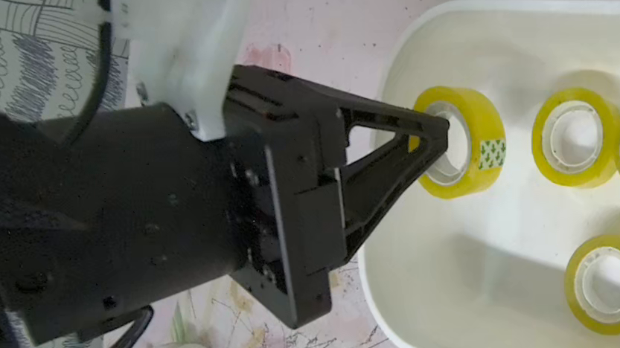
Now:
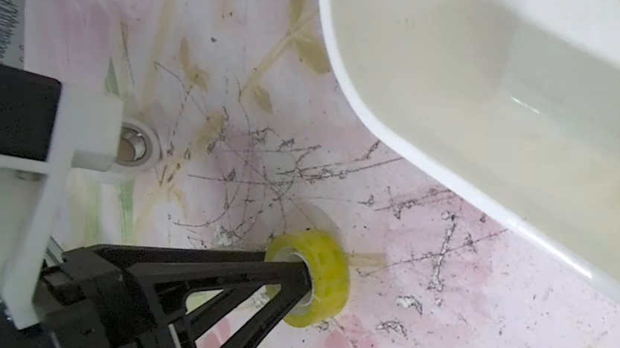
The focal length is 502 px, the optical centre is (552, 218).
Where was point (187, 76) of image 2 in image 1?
[237, 305]
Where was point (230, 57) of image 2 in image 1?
hidden
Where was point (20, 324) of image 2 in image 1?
moved
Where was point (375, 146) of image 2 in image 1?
[374, 331]
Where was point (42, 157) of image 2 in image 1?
moved
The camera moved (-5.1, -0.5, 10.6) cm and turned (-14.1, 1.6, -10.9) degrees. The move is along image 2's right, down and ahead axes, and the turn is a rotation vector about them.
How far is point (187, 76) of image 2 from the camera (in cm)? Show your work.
Same point in image 1: (237, 305)
Lens distortion: small, but non-square pixels can throw off triangulation
Depth ≈ 32.0 cm
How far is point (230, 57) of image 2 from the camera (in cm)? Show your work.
Same point in image 1: hidden, so can't triangulate
Depth ≈ 29.8 cm
